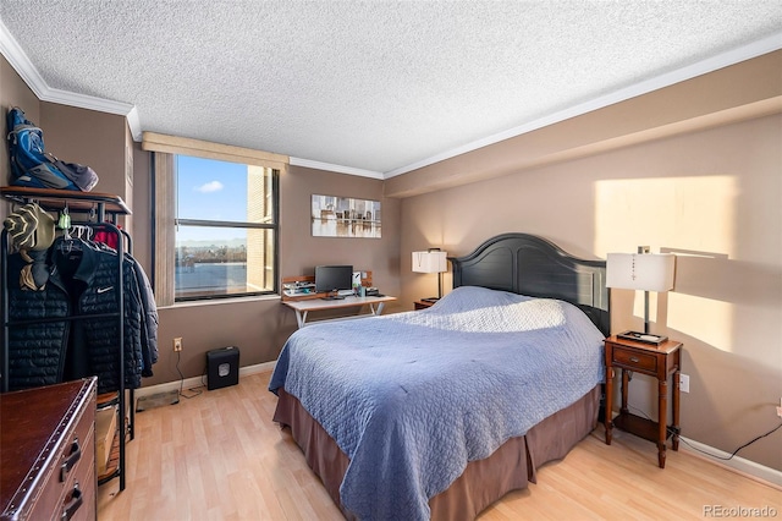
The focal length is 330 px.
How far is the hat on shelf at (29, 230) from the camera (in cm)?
158.5
